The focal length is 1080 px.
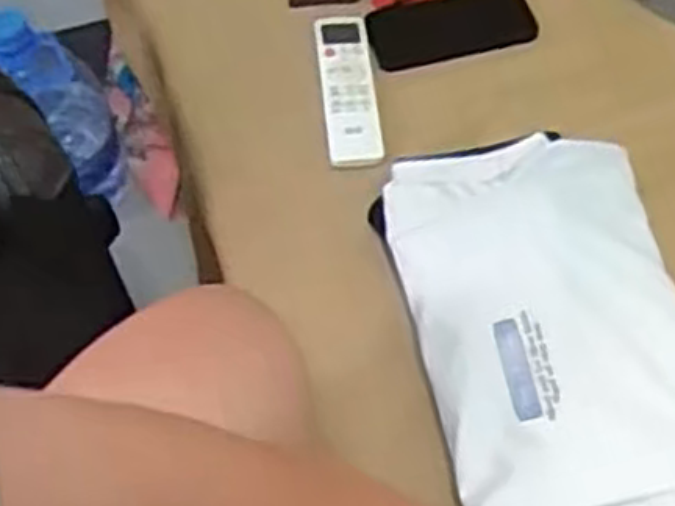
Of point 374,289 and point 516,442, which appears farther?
point 374,289

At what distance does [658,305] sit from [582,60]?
24.3cm

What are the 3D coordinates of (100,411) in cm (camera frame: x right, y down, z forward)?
(-8.7, 5.9, 41.3)

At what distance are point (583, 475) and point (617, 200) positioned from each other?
225 mm

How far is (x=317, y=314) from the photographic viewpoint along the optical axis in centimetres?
78.2

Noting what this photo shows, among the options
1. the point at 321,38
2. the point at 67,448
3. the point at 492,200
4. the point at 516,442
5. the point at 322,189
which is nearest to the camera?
the point at 67,448

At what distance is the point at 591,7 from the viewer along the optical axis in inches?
36.05

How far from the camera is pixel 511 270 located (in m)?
0.740

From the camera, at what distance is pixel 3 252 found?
0.807 m

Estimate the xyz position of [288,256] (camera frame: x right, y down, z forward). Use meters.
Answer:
(-0.037, 0.003, 0.825)

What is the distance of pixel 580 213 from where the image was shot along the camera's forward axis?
770 mm

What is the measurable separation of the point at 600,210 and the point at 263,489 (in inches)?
16.63

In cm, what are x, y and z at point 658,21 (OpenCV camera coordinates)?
(27.7, -20.0, 91.0)

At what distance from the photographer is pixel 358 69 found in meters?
0.894

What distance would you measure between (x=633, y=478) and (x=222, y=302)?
268 mm

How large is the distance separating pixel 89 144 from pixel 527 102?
635 mm

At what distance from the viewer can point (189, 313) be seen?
60.2 centimetres

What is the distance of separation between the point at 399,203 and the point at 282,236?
109mm

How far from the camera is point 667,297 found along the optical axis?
2.447 ft

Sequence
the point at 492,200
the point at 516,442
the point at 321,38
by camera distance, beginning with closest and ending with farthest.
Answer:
1. the point at 516,442
2. the point at 492,200
3. the point at 321,38

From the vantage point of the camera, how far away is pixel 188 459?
422 mm

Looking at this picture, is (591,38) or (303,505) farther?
(591,38)

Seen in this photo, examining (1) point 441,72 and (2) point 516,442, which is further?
(1) point 441,72
